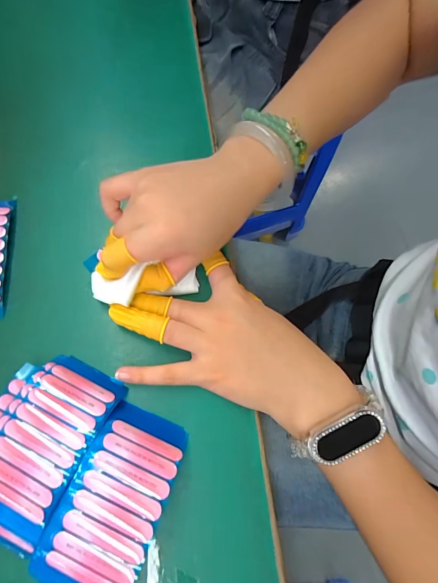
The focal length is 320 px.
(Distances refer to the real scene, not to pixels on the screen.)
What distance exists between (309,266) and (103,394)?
1.288ft

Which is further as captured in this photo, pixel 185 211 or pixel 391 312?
pixel 391 312

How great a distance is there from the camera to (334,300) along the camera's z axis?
45.4 centimetres

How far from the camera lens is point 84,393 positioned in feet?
0.693

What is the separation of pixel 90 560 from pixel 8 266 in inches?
8.75

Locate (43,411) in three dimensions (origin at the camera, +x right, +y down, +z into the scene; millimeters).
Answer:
(-119, 81, 196)

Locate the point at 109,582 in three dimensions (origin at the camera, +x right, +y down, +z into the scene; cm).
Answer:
(-6.3, 16.6, 16.8)

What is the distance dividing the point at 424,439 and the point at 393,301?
13.4 centimetres

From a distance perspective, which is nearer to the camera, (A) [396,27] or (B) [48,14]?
(A) [396,27]

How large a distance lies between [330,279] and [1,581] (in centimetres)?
48.8

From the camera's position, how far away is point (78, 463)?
18.6cm

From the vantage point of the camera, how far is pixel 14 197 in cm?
27.7

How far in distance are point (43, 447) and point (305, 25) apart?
64.8 centimetres

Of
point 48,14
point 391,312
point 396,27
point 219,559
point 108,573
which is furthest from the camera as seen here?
point 48,14

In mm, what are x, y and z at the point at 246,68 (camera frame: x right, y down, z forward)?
(37, -350, 523)

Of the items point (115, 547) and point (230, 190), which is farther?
point (230, 190)

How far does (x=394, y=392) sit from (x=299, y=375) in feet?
0.567

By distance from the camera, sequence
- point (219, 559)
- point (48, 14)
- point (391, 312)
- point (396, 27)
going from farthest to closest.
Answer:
point (48, 14) → point (391, 312) → point (396, 27) → point (219, 559)

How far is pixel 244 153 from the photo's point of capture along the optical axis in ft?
0.780

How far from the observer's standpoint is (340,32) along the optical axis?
0.940 feet

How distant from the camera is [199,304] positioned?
251 mm

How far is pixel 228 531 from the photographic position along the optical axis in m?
0.219

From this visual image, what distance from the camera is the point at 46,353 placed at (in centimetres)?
23.7
